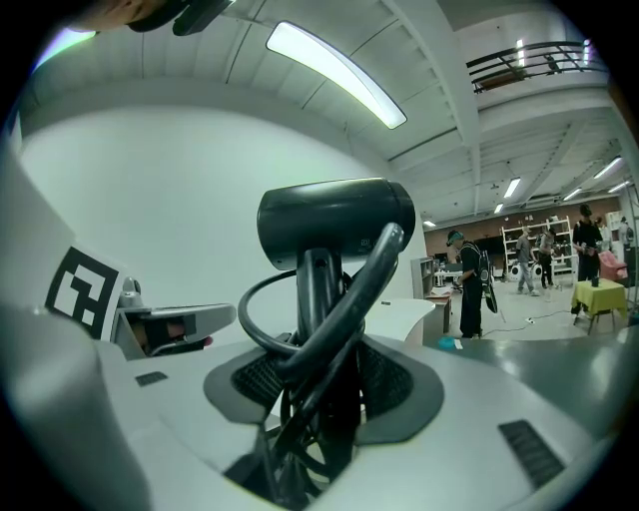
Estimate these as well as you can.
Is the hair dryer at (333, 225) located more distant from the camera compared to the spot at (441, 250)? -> No
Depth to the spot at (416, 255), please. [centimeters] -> 220.8cm
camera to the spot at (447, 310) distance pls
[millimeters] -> 1883mm
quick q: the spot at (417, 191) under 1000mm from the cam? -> No
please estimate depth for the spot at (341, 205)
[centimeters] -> 11.2cm
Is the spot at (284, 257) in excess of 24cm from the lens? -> No
